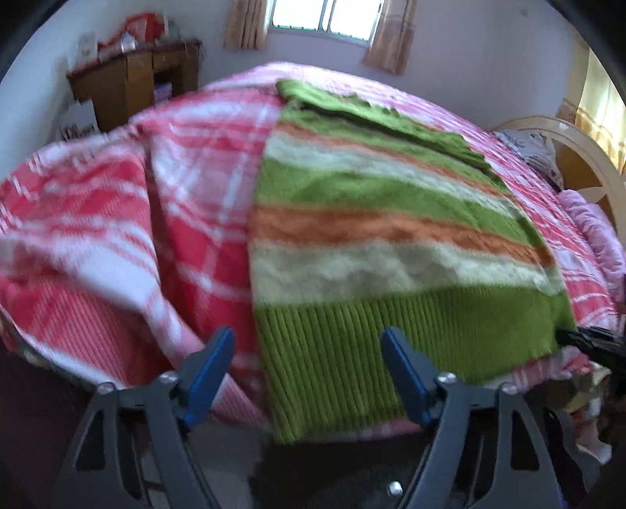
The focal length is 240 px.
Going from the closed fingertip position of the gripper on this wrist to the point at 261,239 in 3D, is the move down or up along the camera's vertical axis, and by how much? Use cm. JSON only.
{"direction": "up", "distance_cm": 5.1}

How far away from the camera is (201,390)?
6.9 cm

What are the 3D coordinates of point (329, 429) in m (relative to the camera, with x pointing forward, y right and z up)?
(0.107, 0.013, -0.088)

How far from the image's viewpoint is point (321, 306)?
129mm

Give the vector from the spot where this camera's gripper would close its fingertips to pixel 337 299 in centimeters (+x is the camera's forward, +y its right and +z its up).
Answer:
(0.2, 1.8, 1.6)

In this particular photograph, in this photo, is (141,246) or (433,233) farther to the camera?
(433,233)

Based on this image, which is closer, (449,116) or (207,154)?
(207,154)

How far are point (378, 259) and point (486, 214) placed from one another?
18.2 cm

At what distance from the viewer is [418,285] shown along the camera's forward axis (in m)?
0.140

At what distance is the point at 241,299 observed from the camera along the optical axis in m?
0.129

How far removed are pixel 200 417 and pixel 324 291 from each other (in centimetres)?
9.0

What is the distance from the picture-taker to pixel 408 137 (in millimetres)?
295

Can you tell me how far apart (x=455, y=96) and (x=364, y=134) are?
2.405m

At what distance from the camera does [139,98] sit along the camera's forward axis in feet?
3.005

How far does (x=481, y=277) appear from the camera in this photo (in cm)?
15.1

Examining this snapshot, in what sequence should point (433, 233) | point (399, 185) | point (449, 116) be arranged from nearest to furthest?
point (433, 233), point (399, 185), point (449, 116)

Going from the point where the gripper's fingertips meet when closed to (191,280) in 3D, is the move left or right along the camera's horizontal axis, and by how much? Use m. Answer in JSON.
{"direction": "left", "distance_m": 0.063}

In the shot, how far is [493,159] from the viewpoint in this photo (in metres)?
0.484

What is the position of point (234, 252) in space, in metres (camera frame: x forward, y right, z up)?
(0.142, -0.043, 0.008)

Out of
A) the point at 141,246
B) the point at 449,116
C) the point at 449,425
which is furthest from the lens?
the point at 449,116

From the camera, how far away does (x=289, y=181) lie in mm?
174

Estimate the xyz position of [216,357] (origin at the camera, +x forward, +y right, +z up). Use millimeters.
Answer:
(85, -35, -36)

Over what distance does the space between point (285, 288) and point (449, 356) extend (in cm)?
11.1

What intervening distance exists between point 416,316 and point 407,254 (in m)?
0.043

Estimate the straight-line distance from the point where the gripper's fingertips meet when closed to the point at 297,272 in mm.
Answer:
32

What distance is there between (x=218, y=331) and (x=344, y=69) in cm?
232.5

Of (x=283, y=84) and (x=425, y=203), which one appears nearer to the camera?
(x=425, y=203)
